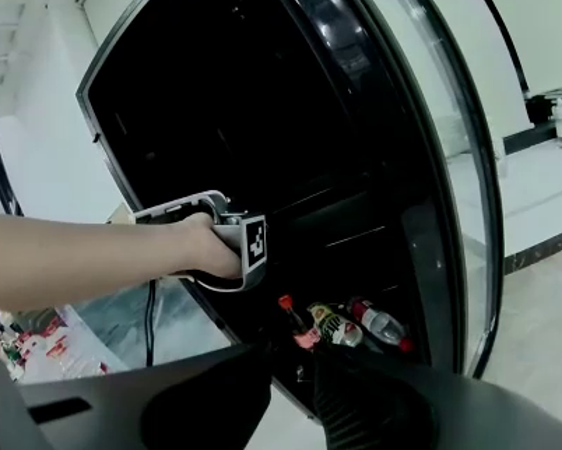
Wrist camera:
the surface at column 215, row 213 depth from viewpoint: 229 millimetres.
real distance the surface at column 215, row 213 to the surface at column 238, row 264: 62 millimetres.
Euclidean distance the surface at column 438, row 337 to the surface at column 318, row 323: 373 millimetres.
